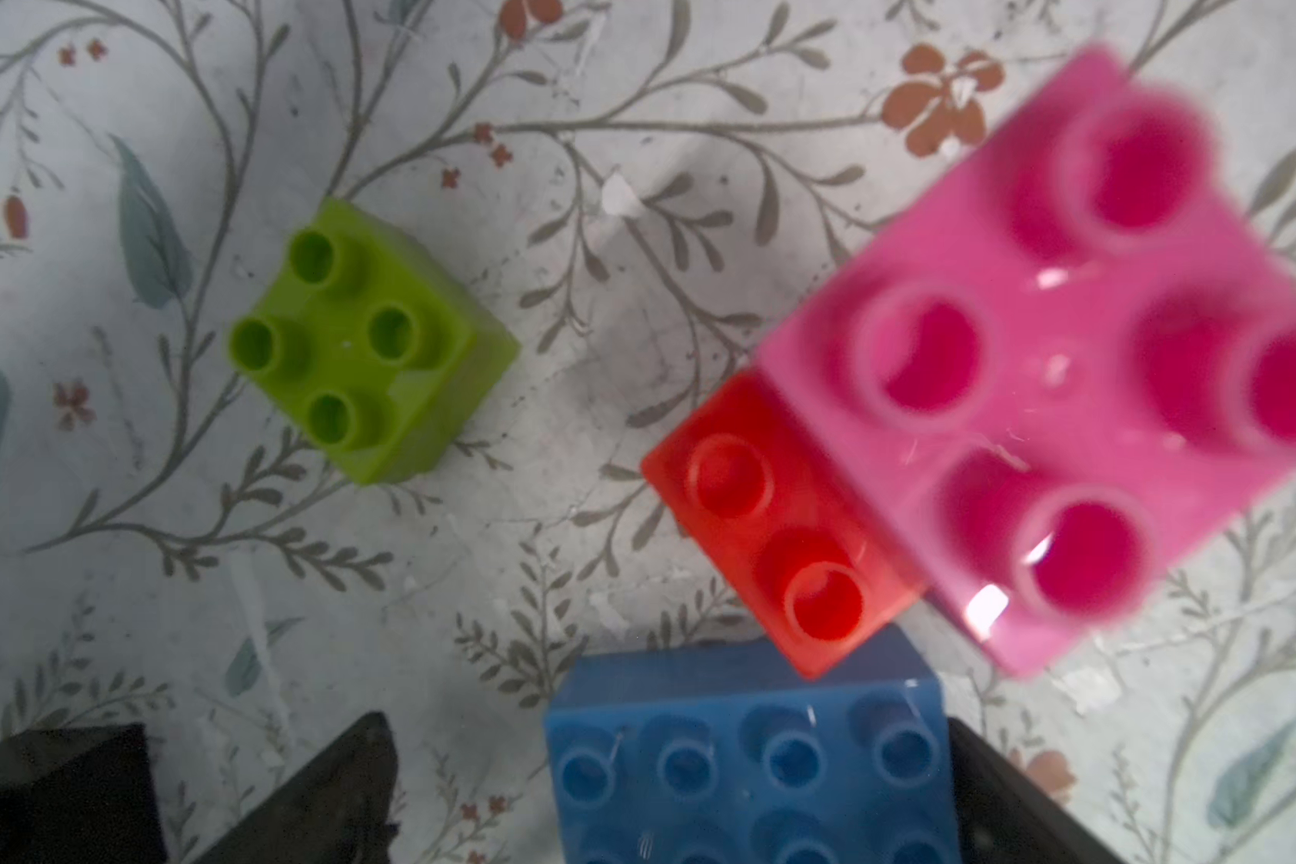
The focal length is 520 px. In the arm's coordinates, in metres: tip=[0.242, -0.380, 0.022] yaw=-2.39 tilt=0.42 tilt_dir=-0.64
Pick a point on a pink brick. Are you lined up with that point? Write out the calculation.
Pink brick: pixel (1071, 365)
Going straight down, the gripper lands at: (674, 743)
Gap right in the picture ≈ 0.033 m
Gap up in the picture ≈ 0.059 m
Picture right, in the arm's axes = (cos(yaw), sin(yaw)) = (cos(-2.39), sin(-2.39)) = (-0.731, -0.683)
Picture up, in the arm's axes = (-sin(yaw), cos(yaw)) = (0.683, -0.731)
Move = gap right × picture right + gap up × picture up = 0.033 × (-0.731, -0.683) + 0.059 × (0.683, -0.731) = (0.016, -0.066) m
Target = tip + move = (0.242, -0.380) + (0.016, -0.066) = (0.258, -0.446) m
Distance to move = √(0.016² + (-0.066)²) = 0.068 m
Lined up (within 0.02 m)? 0.068 ≥ 0.02, so no
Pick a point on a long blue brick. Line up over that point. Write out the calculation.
Long blue brick: pixel (751, 780)
Going straight down, the gripper lands at: (674, 743)
Gap right in the picture ≈ 0.014 m
Gap up in the picture ≈ 0.003 m
Picture right, in the arm's axes = (cos(yaw), sin(yaw)) = (cos(-2.39), sin(-2.39)) = (-0.731, -0.683)
Picture up, in the arm's axes = (-sin(yaw), cos(yaw)) = (0.683, -0.731)
Move = gap right × picture right + gap up × picture up = 0.014 × (-0.731, -0.683) + 0.003 × (0.683, -0.731) = (-0.008, -0.012) m
Target = tip + move = (0.242, -0.380) + (-0.008, -0.012) = (0.234, -0.392) m
Distance to move = √((-0.008)² + (-0.012)²) = 0.014 m
Lined up before the move (within 0.02 m)? 0.014 < 0.02, so yes
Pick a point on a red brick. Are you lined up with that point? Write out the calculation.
Red brick: pixel (767, 540)
Going straight down, the gripper lands at: (674, 743)
Gap right in the picture ≈ 0.014 m
Gap up in the picture ≈ 0.043 m
Picture right, in the arm's axes = (cos(yaw), sin(yaw)) = (cos(-2.39), sin(-2.39)) = (-0.731, -0.683)
Picture up, in the arm's axes = (-sin(yaw), cos(yaw)) = (0.683, -0.731)
Move = gap right × picture right + gap up × picture up = 0.014 × (-0.731, -0.683) + 0.043 × (0.683, -0.731) = (0.019, -0.041) m
Target = tip + move = (0.242, -0.380) + (0.019, -0.041) = (0.261, -0.421) m
Distance to move = √(0.019² + (-0.041)²) = 0.045 m
Lined up (within 0.02 m)? 0.045 ≥ 0.02, so no
